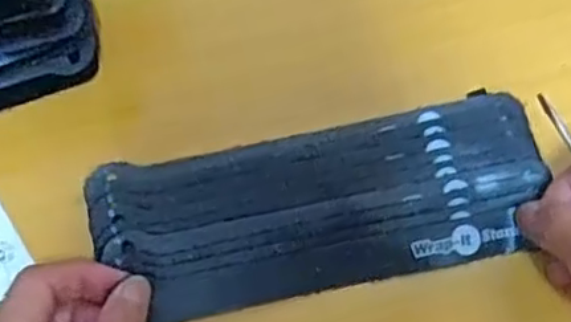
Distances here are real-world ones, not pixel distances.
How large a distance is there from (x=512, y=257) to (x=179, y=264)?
0.145m

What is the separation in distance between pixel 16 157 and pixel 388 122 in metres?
0.186

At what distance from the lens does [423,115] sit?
0.359 meters

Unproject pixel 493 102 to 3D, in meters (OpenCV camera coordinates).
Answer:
(0.096, -0.027, 0.358)

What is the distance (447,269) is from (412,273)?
0.015 metres

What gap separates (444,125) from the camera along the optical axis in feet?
1.165

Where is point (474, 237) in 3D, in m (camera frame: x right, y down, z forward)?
(0.083, 0.034, 0.337)

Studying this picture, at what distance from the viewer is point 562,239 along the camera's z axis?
297mm

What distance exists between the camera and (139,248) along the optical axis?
1.116 feet

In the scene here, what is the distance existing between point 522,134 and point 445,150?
0.036 meters

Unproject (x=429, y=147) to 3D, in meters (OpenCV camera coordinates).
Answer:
(0.066, -0.006, 0.353)

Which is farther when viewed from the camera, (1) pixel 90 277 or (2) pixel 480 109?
(2) pixel 480 109

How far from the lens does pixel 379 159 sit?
0.354 meters

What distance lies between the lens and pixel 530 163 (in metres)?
0.346

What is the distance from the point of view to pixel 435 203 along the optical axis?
344mm

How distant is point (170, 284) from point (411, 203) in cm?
11.2

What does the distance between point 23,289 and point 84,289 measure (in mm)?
27

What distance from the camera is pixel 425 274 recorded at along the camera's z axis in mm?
337

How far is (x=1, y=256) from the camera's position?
1.159ft
